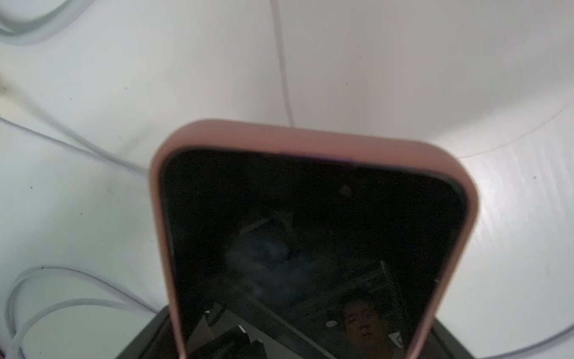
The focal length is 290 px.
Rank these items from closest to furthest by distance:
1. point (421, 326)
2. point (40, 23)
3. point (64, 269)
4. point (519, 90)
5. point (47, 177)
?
point (421, 326) → point (519, 90) → point (40, 23) → point (47, 177) → point (64, 269)

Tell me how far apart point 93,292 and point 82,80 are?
0.16 meters

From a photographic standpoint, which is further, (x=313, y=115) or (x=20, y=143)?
(x=20, y=143)

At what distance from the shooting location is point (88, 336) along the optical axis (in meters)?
0.27

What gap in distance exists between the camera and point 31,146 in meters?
0.20

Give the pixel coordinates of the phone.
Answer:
(311,258)

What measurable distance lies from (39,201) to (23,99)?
73 millimetres

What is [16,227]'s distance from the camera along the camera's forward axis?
9.39 inches

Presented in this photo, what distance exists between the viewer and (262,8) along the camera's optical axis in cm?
12.7

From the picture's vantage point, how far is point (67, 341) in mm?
283

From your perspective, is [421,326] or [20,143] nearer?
[421,326]

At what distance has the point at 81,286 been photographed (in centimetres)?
24.5

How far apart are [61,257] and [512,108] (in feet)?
1.02

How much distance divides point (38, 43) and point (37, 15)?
15 millimetres

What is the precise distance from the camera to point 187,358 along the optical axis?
10.2cm

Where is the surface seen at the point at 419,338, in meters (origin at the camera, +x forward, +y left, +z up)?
(0.083, -0.038, -0.042)

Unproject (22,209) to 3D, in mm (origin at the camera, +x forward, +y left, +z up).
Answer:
(228, 204, -21)

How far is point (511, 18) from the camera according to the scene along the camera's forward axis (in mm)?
104
